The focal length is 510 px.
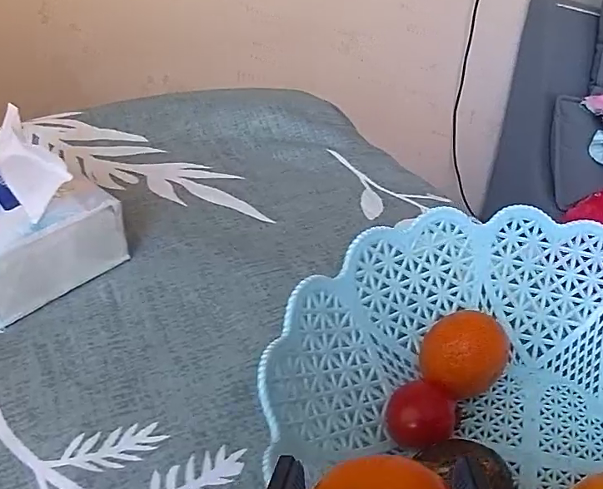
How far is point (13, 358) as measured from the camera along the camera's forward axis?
226 mm

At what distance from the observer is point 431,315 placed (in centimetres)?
23.4

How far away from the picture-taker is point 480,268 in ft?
0.79

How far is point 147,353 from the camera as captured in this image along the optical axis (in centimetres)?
23.8

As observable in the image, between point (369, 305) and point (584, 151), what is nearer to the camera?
point (369, 305)

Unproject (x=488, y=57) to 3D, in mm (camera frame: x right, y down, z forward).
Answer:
(503, -550, 1326)

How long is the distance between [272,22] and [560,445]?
1.06m

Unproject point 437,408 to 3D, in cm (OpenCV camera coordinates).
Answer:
(5.2, 6.3, 18.6)

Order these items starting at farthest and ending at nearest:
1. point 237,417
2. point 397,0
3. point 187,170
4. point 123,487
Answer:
point 397,0, point 187,170, point 237,417, point 123,487

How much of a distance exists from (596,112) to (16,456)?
4.712 feet

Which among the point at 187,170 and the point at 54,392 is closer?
the point at 54,392

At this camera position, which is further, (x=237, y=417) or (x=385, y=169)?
(x=385, y=169)

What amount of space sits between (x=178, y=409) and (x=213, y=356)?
0.113ft

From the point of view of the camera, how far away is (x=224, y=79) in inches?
42.69

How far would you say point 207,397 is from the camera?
0.22 metres

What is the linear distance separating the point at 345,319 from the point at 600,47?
144.9cm

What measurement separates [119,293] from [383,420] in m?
0.16

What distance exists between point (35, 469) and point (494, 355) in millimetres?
199

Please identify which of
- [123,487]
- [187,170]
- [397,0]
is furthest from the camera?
[397,0]

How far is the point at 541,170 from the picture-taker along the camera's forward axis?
1.37 metres

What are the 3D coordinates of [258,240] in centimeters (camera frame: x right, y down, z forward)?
(-2.6, -0.3, 31.6)

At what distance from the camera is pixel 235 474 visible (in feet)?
0.62

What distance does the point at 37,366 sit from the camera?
22.4 centimetres
